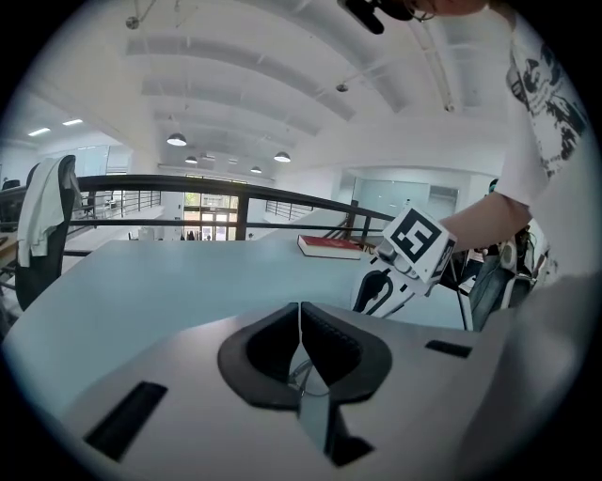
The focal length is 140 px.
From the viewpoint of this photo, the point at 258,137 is 4.9 m away.
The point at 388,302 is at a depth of 0.2 m.
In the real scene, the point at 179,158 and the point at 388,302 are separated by 7.6 m, point to point.
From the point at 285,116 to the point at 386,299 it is 5.6 m.
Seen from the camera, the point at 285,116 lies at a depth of 3.9 m.
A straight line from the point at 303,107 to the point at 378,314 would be 5.2 m long.
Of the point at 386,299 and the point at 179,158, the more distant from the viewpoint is the point at 179,158.
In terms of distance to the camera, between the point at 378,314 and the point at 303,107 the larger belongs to the point at 303,107.
